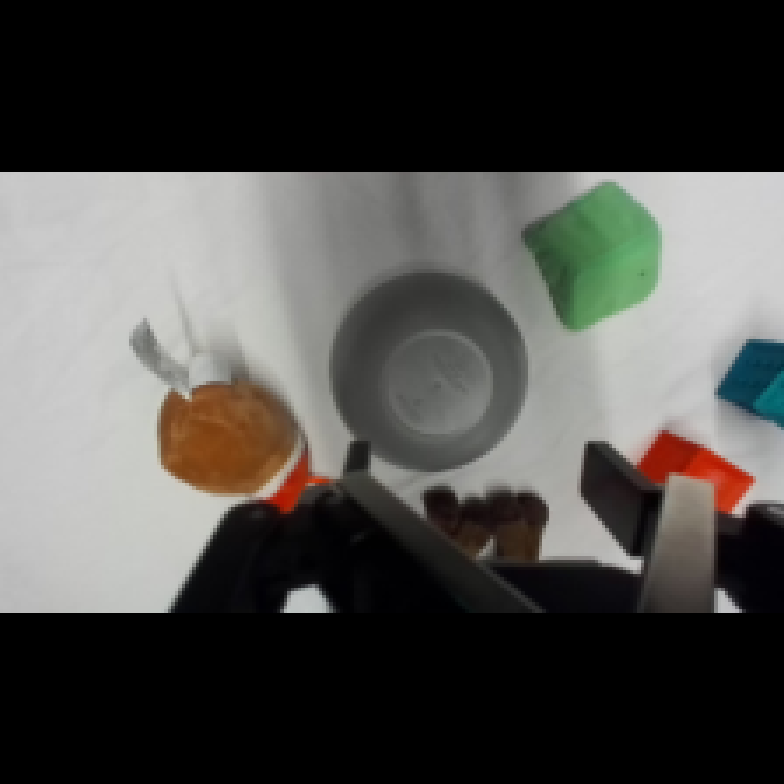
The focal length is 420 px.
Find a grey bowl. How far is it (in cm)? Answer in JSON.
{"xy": [428, 369], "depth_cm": 31.8}
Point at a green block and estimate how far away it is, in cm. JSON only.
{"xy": [600, 257], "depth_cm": 33.0}
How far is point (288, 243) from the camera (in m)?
0.360
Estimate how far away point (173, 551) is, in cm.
40.8
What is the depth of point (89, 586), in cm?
41.1
